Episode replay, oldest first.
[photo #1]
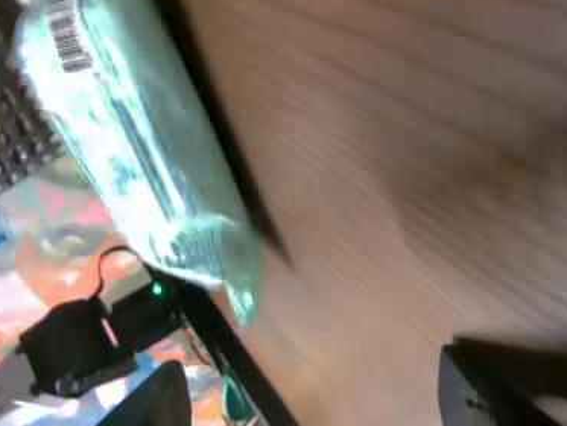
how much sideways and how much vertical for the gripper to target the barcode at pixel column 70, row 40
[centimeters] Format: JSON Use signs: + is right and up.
{"right_cm": -5.7, "up_cm": 5.9}

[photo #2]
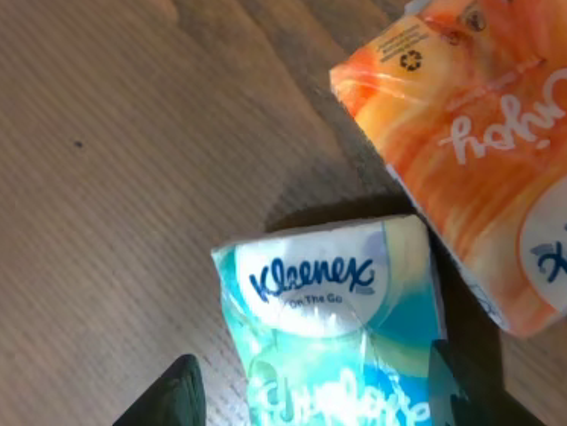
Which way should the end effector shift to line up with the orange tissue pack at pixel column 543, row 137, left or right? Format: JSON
{"estimate": "right"}

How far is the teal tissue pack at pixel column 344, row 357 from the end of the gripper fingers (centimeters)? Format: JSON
{"estimate_cm": 2.1}

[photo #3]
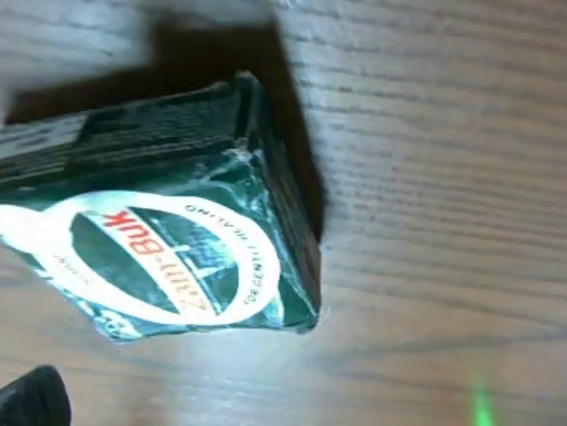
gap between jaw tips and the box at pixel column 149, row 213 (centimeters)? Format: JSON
{"estimate_cm": 4.6}

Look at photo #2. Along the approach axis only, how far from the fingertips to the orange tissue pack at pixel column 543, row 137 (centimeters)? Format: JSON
{"estimate_cm": 2.4}

